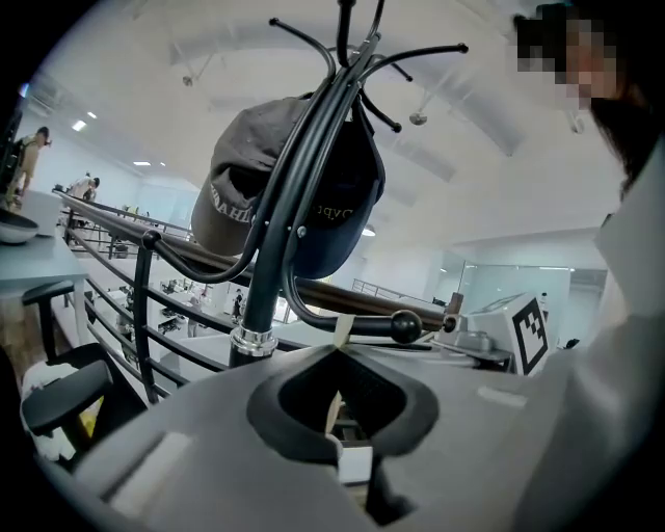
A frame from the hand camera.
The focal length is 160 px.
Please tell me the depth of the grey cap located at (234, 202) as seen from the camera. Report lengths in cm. Its depth is about 14.1 centimetres.
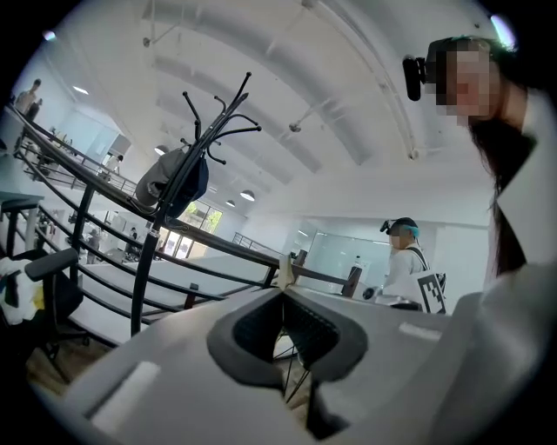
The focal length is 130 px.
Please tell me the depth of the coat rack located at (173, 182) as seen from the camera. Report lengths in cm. Its depth is about 39.4 centimetres.
